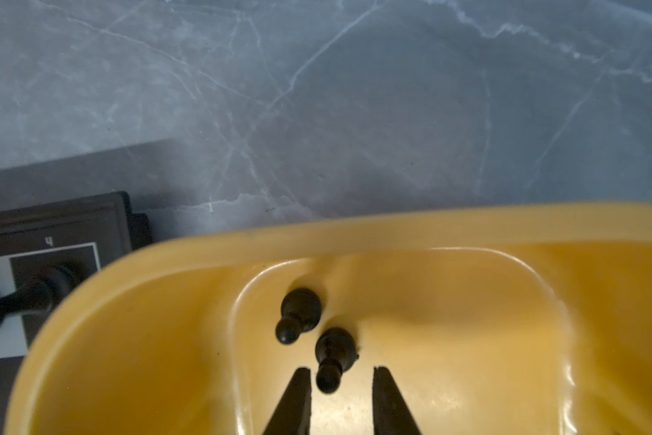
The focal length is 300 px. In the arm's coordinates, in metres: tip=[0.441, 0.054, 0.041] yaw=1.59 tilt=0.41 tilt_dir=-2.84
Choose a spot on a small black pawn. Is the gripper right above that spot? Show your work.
Small black pawn: at (333, 355)
Going straight down, the gripper lands at: (339, 371)
Error right in the image ≈ -0.003 m
Error up in the image ≈ 0.002 m
Image right, in the arm's axes = (cos(yaw), sin(yaw)) = (cos(1.59), sin(1.59)) = (-0.019, 1.000)
Image up, in the arm's axes = (-sin(yaw), cos(yaw)) = (-1.000, -0.019)
Move = error right × image right + error up × image up = -0.003 × (-0.019, 1.000) + 0.002 × (-1.000, -0.019) = (-0.002, -0.003) m
New position = tip + move = (0.441, 0.054) + (-0.002, -0.003) = (0.439, 0.051) m
Distance to move = √((-0.002)² + (-0.003)²) = 0.004 m
Lined up (within 0.02 m)? 0.004 < 0.02, so yes
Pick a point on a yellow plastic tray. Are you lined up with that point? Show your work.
Yellow plastic tray: at (432, 226)
Going straight down, the gripper lands at: (339, 371)
Error right in the image ≈ 0.021 m
Error up in the image ≈ 0.052 m
Image right, in the arm's axes = (cos(yaw), sin(yaw)) = (cos(1.59), sin(1.59)) = (-0.019, 1.000)
Image up, in the arm's axes = (-sin(yaw), cos(yaw)) = (-1.000, -0.019)
Move = error right × image right + error up × image up = 0.021 × (-0.019, 1.000) + 0.052 × (-1.000, -0.019) = (-0.052, 0.020) m
New position = tip + move = (0.441, 0.054) + (-0.052, 0.020) = (0.389, 0.074) m
Distance to move = √((-0.052)² + 0.020²) = 0.056 m
Lined up (within 0.02 m)? 0.056 ≥ 0.02, so no
